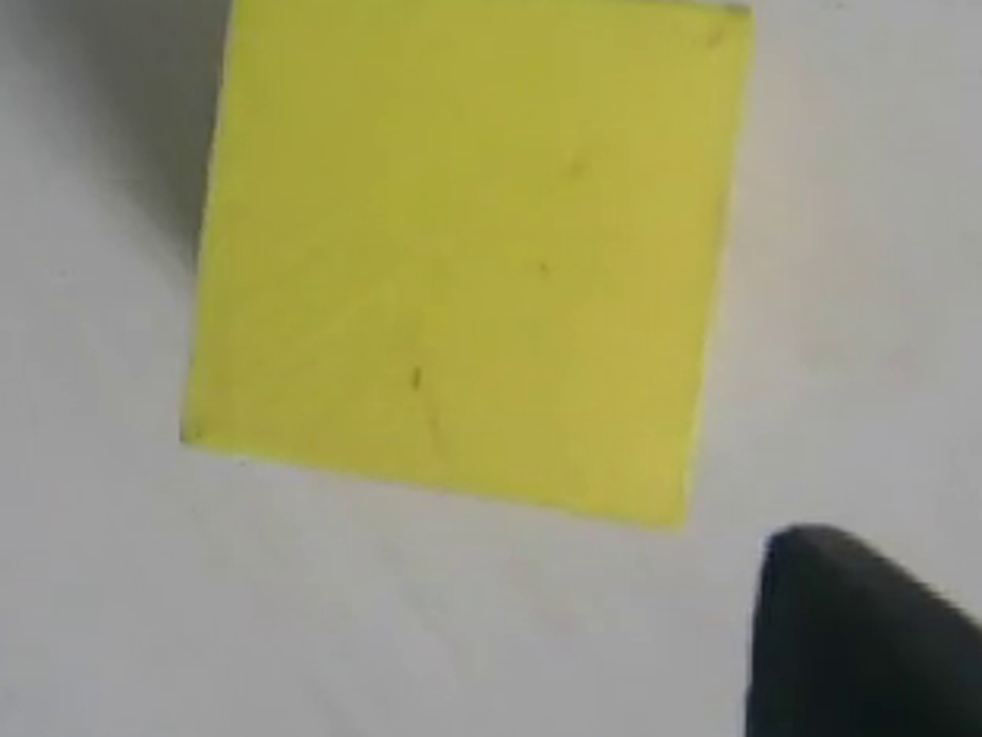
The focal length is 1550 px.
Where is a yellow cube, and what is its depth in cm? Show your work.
Position in the image: (454, 237)
Endpoints: (207, 199), (721, 269)
Apparent size = √((721 − 207)² + (269 − 199)²) = 519 px
Real size ≈ 5.9 cm
Distance = focal length × real size / apparent size = 1550 × 5.9 / 519 = 17.6 cm
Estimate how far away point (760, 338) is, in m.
0.230
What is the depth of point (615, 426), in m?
0.174
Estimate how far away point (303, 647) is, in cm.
24.7
